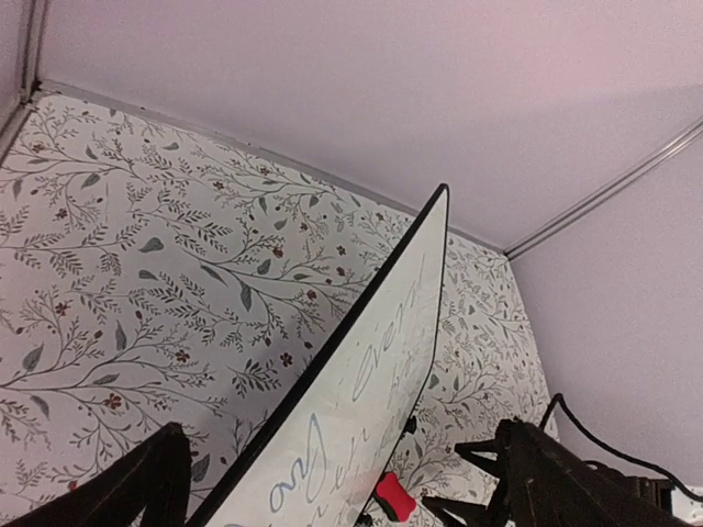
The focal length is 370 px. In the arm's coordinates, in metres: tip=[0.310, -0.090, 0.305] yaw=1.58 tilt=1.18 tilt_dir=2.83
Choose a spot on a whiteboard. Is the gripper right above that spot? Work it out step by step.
Whiteboard: at (309, 471)
Where the gripper would land: (244, 459)
Error right in the picture ≈ 0.061 m
Error up in the picture ≈ 0.000 m
Picture right, in the arm's axes = (cos(yaw), sin(yaw)) = (cos(1.58), sin(1.58)) = (-0.009, 1.000)
Picture up, in the arm's axes = (-sin(yaw), cos(yaw)) = (-1.000, -0.009)
Move = error right · picture right + error up · picture up = 0.061 · (-0.009, 1.000) + 0.000 · (-1.000, -0.009) = (-0.001, 0.061) m
Target = tip + move = (0.310, -0.090) + (-0.001, 0.061) = (0.309, -0.029) m
Distance to move = √((-0.001)² + 0.061²) = 0.061 m
Lined up (within 0.02 m)? 0.061 ≥ 0.02, so no
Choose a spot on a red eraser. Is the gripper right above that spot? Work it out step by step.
Red eraser: at (397, 502)
Where the gripper would land: (244, 459)
Error right in the picture ≈ 0.287 m
Error up in the picture ≈ -0.028 m
Picture right, in the arm's axes = (cos(yaw), sin(yaw)) = (cos(1.58), sin(1.58)) = (-0.009, 1.000)
Picture up, in the arm's axes = (-sin(yaw), cos(yaw)) = (-1.000, -0.009)
Move = error right · picture right + error up · picture up = 0.287 · (-0.009, 1.000) + (-0.028) · (-1.000, -0.009) = (0.025, 0.287) m
Target = tip + move = (0.310, -0.090) + (0.025, 0.287) = (0.335, 0.197) m
Distance to move = √(0.025² + 0.287²) = 0.288 m
Lined up (within 0.02 m)? 0.288 ≥ 0.02, so no
